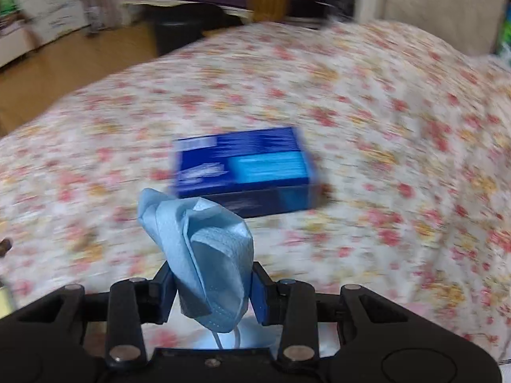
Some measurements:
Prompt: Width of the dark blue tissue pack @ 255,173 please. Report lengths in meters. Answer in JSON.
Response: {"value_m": 0.096}

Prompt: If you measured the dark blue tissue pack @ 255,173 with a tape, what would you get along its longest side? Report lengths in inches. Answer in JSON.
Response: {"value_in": 5.7}

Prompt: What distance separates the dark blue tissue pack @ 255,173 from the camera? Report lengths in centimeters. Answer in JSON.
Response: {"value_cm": 29.3}

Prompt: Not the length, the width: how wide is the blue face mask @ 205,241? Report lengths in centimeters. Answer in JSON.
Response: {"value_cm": 3.6}

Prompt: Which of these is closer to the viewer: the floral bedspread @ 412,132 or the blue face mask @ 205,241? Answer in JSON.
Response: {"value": "blue face mask"}

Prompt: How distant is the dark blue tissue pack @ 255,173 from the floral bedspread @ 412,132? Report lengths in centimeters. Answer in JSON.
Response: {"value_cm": 29.8}

